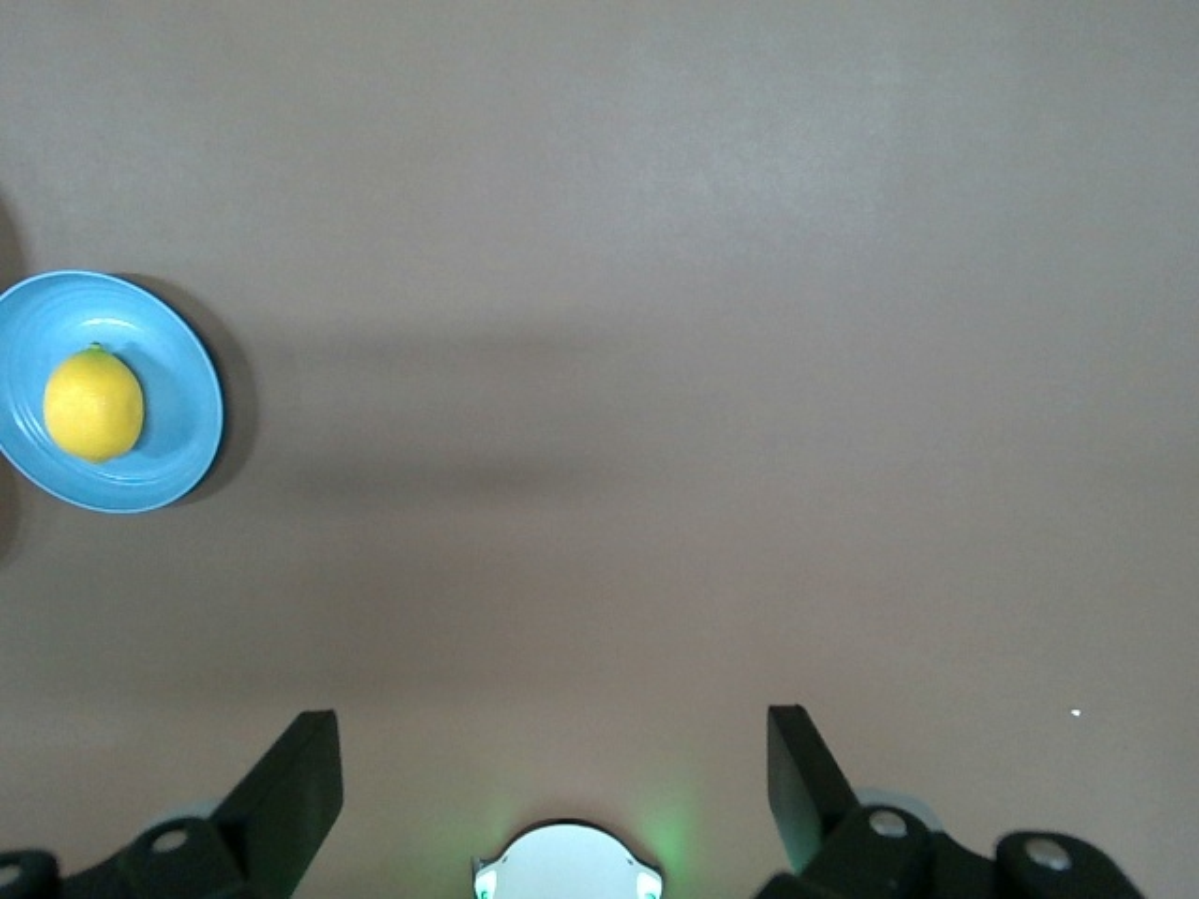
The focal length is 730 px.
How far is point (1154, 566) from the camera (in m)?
0.627
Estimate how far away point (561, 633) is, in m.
0.658
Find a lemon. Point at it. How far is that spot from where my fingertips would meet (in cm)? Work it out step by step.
Where the fingertips would meet: at (556, 716), depth ≈ 16.4 cm
Lemon: at (94, 407), depth ≈ 54.2 cm
Forward = object depth - fingertip depth = 54.2 - 16.4 = 37.8 cm
Right of the fingertips ≈ -37.4 cm
Down from the fingertips ≈ -9.4 cm
Distance = sqrt(forward^2 + right^2 + down^2) = sqrt(37.8^2 + (-37.4)^2 + (-9.4)^2) = 54.0 cm
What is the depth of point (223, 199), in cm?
55.5
